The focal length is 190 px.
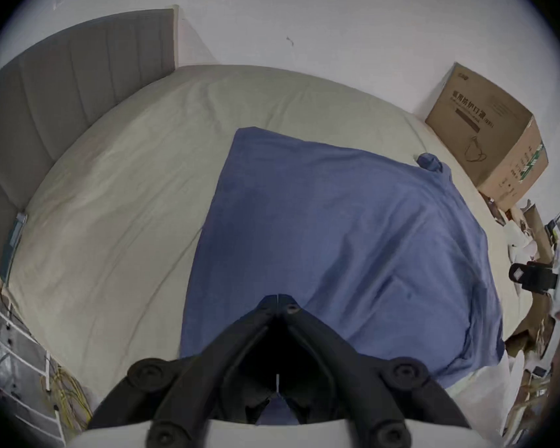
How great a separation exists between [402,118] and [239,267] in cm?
93.7

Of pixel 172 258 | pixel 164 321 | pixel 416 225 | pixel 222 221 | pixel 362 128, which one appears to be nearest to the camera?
pixel 164 321

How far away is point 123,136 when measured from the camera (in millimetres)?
287

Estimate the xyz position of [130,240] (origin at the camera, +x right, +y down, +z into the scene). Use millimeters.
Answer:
(-188, 21, 186)

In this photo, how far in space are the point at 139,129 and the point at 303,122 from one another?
37.9 centimetres

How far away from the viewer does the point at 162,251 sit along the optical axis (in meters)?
0.19

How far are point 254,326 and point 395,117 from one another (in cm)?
91.3

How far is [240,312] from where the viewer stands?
0.559 ft

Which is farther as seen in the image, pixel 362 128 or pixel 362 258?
pixel 362 128

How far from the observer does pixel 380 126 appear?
1.626 feet

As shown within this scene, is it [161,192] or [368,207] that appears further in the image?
[368,207]

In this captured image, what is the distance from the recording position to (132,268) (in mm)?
170

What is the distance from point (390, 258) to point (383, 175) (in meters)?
0.17

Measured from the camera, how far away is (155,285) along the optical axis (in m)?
0.17

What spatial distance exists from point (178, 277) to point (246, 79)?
0.69m

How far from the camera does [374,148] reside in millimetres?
390

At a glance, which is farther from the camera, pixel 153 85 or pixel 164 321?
pixel 153 85

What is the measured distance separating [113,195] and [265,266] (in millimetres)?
257

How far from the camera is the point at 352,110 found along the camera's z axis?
0.52 metres

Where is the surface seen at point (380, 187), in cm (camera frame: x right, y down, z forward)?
(17.9, -6.3, 29.8)

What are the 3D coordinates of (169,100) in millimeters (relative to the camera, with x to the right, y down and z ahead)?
(-313, -351, 391)

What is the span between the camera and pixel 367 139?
41.1 centimetres

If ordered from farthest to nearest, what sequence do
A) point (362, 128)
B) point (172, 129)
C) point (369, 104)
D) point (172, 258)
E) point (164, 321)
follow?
1. point (369, 104)
2. point (362, 128)
3. point (172, 129)
4. point (172, 258)
5. point (164, 321)
